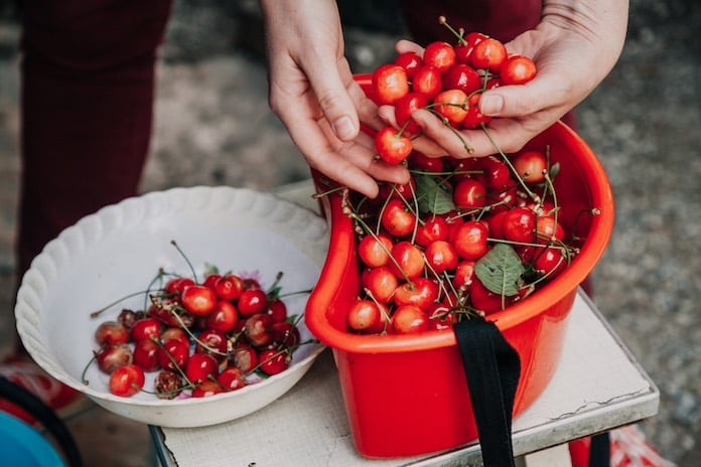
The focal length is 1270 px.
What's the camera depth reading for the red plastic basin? Its depth is about 89 cm.
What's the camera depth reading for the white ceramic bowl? Its depth is about 112 cm.
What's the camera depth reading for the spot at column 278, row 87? Its depth is about 104 cm.
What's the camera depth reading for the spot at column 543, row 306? Its depth is about 90 cm.
